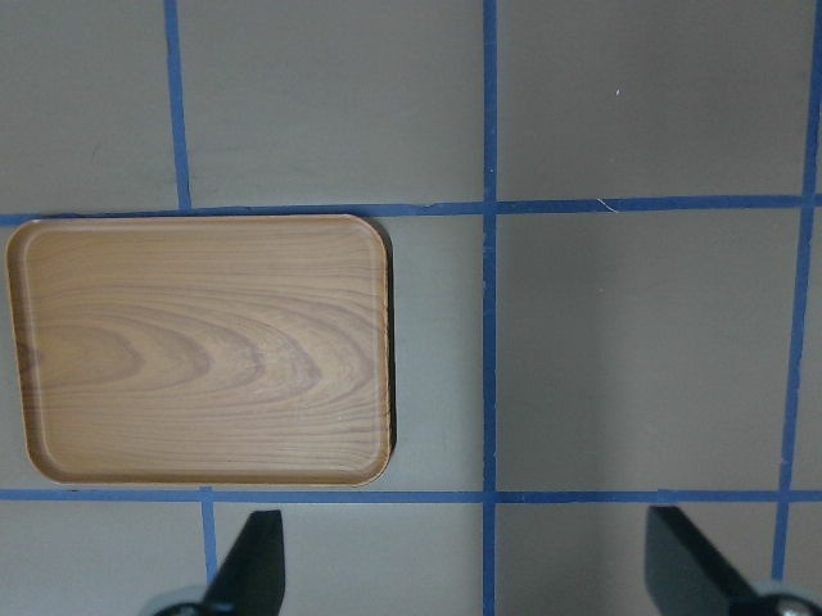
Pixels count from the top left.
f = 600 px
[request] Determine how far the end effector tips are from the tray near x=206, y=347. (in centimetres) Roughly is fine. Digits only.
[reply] 38
